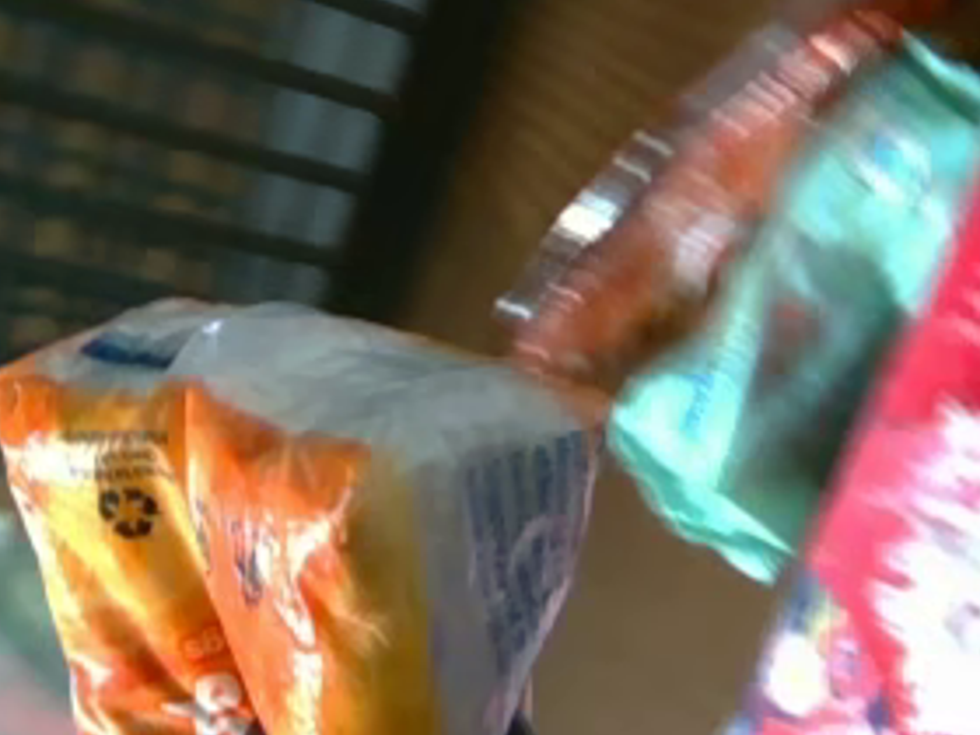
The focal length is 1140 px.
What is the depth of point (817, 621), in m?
0.19
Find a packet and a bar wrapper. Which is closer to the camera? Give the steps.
Packet: pixel (733, 421), depth: about 24.2 cm
Bar wrapper: pixel (376, 460), depth: about 6.6 cm
Comparison: 6.6 < 24.2
Answer: bar wrapper
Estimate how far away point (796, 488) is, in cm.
23.6
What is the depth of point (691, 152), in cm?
29.6
